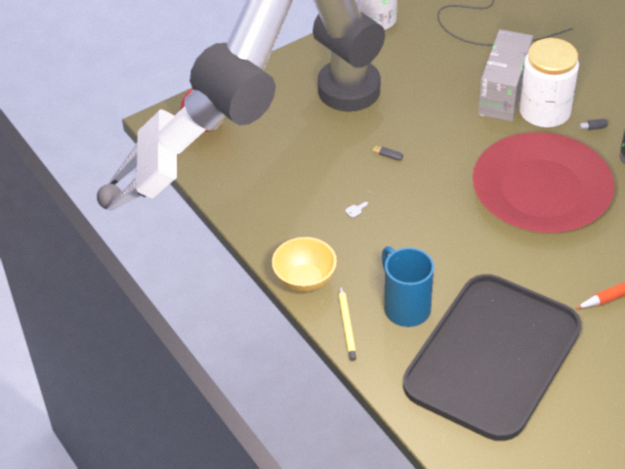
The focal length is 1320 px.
what depth is the surface at (163, 175) at
Report lengths in m. Number only.
1.89
What's the distance to the plug @ (594, 124) from the camera position (m)? Number only.
2.20
Range to the surface at (496, 169) (m)? Number only.
2.14
